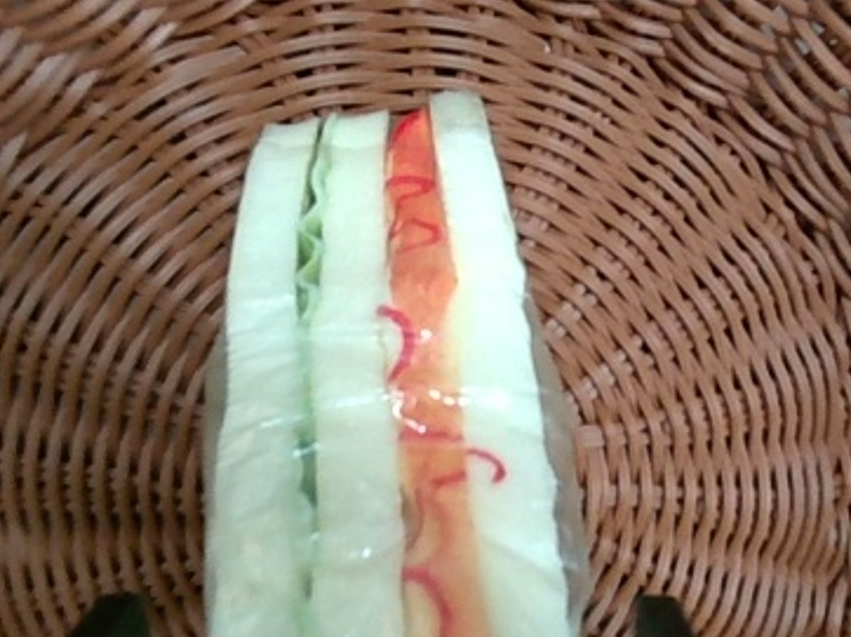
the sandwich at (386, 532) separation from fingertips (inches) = 1.8
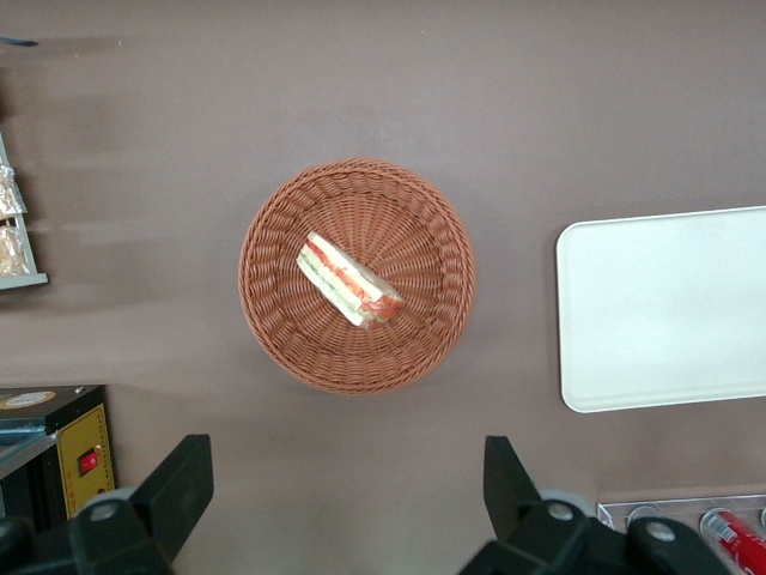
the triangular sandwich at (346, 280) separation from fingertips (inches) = 14.7
